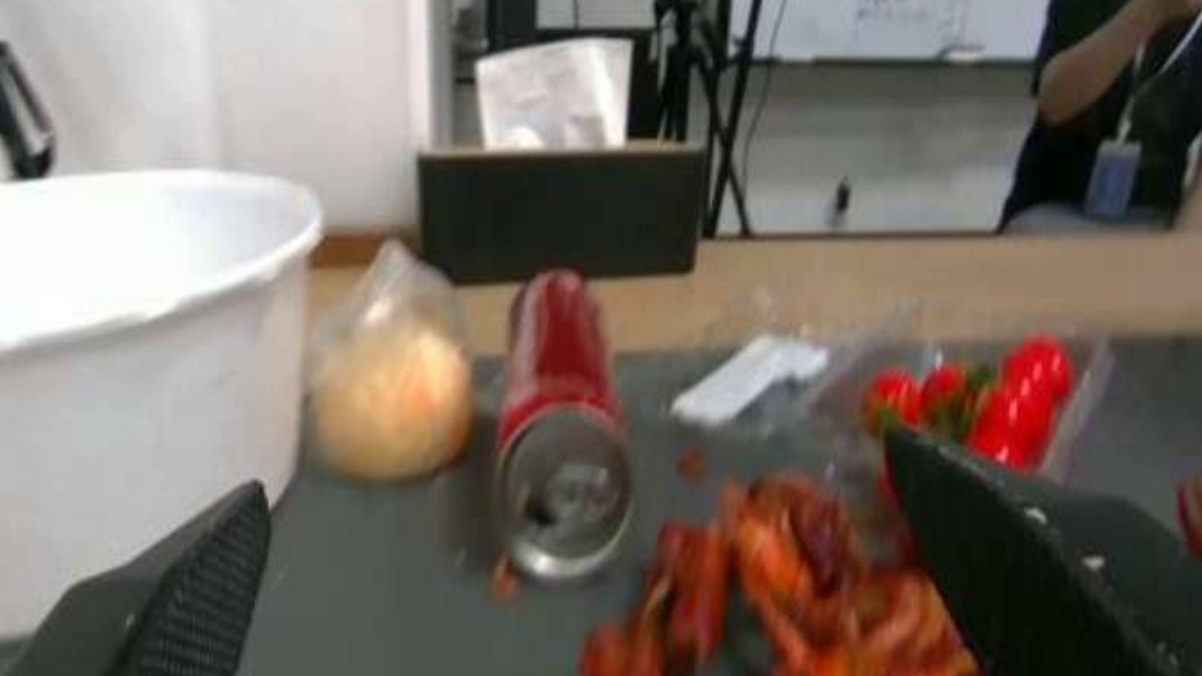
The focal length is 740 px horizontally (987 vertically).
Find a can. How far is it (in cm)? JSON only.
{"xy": [565, 429], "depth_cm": 26.6}
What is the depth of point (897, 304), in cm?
50.5
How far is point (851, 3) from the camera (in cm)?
226.6
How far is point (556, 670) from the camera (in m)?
0.244
